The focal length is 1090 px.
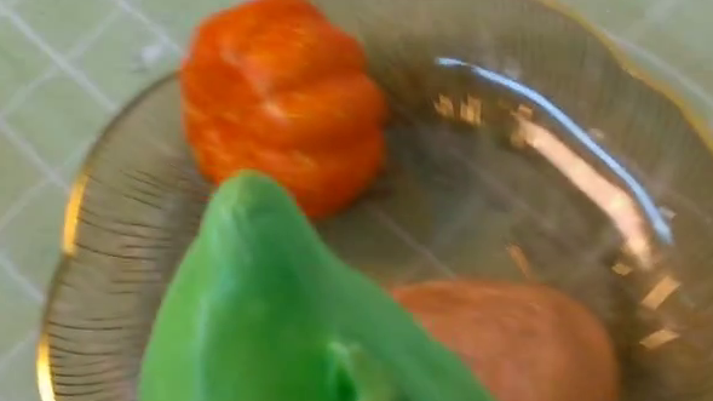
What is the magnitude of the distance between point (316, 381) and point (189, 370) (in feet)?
0.043

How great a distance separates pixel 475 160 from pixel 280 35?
0.091 meters

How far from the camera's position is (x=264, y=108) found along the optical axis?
34.6cm

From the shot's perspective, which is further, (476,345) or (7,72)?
(7,72)

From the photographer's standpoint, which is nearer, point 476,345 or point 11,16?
point 476,345

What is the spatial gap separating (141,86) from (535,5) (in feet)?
0.533

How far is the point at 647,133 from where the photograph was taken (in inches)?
14.82

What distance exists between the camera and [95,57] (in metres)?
0.456

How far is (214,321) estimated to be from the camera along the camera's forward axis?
10.8cm

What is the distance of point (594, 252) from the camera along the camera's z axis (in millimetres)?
377

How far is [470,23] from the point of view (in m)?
0.398

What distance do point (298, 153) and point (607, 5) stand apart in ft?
0.511

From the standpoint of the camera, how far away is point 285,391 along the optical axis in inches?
4.15

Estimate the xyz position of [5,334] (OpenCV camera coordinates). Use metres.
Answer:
(-0.132, 0.051, 0.409)

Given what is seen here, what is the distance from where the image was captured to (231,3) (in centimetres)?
45.9

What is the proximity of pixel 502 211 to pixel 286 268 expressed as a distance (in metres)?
0.286

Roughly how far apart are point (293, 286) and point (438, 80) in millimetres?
299

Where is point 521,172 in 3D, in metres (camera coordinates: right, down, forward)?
(0.059, -0.010, 0.394)

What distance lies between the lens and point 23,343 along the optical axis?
1.331 feet

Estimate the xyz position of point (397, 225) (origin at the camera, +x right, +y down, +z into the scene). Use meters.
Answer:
(0.015, 0.009, 0.394)
